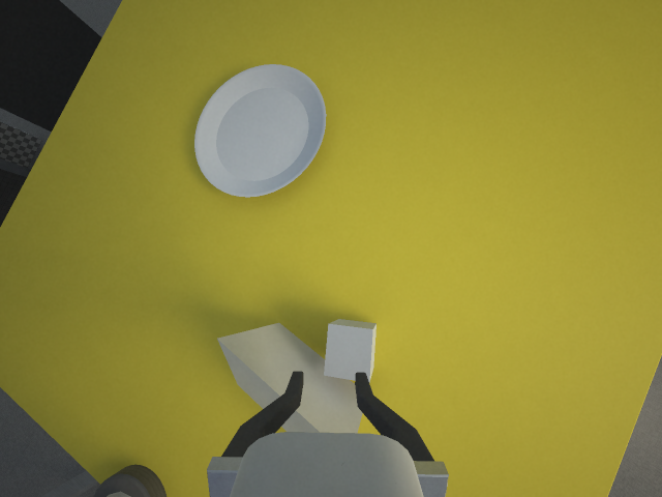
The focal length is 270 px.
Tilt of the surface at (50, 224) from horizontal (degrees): 0
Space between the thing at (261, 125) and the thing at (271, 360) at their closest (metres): 0.150
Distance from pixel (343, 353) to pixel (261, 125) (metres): 0.295
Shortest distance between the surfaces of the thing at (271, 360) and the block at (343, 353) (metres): 0.005
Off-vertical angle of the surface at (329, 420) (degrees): 0
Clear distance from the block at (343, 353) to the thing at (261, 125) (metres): 0.163
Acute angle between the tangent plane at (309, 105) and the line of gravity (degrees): 67
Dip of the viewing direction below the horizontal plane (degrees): 74
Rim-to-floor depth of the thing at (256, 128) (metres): 0.011
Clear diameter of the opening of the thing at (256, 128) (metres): 0.176
